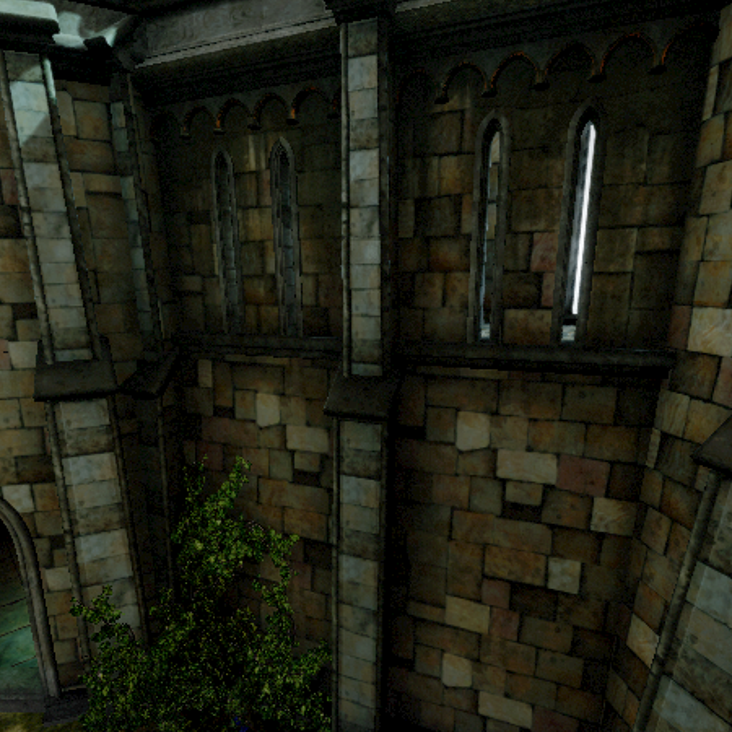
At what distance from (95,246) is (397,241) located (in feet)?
14.2

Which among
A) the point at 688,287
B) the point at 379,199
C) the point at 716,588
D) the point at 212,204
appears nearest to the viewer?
the point at 716,588

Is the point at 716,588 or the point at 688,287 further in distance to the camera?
the point at 688,287

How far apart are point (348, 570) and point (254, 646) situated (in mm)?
2370

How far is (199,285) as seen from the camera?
799 cm

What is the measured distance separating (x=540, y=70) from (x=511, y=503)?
4.84m

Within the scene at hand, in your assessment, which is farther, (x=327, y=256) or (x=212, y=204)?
(x=212, y=204)

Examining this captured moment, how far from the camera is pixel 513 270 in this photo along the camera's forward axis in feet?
20.6

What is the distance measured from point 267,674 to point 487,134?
8.10 metres

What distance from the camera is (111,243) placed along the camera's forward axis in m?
7.66

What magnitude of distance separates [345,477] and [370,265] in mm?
2712

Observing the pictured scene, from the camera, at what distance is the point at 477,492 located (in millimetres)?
6689

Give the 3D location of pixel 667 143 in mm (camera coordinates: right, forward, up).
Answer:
(3007, 5553, 2180)

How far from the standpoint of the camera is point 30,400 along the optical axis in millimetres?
7461

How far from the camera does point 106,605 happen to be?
7343mm

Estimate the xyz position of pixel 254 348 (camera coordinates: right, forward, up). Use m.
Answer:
(-1.64, 7.65, 0.22)

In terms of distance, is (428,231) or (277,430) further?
(277,430)

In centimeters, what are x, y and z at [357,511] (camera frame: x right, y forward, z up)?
(-13, 676, -196)

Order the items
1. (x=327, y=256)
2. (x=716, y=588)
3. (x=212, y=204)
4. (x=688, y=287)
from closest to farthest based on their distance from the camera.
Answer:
1. (x=716, y=588)
2. (x=688, y=287)
3. (x=327, y=256)
4. (x=212, y=204)

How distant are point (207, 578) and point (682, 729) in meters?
6.92

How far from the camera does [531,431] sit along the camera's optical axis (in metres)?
6.39

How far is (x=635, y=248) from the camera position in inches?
228

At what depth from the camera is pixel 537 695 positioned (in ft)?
21.6
